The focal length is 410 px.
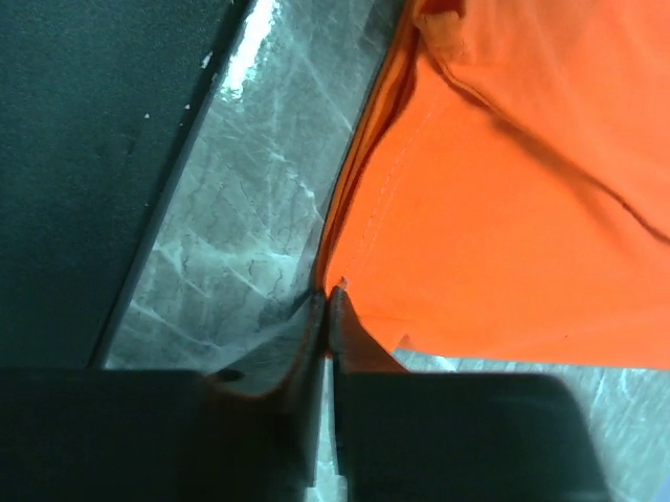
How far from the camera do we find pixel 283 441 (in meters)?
0.062

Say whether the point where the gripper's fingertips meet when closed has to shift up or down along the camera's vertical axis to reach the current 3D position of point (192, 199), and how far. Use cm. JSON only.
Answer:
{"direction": "up", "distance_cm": 3.3}

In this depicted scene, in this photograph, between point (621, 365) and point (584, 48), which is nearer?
point (584, 48)

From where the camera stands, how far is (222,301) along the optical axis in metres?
0.133

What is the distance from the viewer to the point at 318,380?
0.390ft

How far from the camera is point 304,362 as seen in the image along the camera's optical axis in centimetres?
8.6

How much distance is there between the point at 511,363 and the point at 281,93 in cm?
19.6

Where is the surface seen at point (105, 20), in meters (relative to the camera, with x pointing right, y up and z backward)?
(-0.054, 0.052, -0.093)

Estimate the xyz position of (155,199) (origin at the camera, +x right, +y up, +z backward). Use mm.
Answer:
(-51, 14, -112)

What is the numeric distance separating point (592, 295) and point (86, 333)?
9.97 inches

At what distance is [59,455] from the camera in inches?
1.19

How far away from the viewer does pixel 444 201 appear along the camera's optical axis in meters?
0.165

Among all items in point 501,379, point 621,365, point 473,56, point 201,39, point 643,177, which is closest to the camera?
point 501,379

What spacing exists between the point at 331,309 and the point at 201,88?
72 mm

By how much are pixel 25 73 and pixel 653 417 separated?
554 mm

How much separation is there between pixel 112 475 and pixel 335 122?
119 millimetres

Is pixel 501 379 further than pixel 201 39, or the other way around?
pixel 201 39

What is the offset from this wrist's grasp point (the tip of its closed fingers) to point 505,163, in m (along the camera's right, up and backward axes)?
(0.073, 0.054, -0.023)

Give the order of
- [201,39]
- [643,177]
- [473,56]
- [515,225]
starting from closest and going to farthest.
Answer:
[201,39] < [473,56] < [515,225] < [643,177]

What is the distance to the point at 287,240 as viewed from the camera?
0.137 meters

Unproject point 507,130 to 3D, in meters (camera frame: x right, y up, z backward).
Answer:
(0.066, 0.048, -0.165)

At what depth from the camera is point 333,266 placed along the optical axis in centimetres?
14.7

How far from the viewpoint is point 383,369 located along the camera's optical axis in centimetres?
7.9

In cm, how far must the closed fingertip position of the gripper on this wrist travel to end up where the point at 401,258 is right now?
3.4

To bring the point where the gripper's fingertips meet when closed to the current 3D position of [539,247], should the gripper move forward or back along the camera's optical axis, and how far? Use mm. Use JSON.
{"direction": "forward", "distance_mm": 55}

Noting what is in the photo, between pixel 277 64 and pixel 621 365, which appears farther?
pixel 621 365

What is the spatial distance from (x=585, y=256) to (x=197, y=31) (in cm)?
21.7
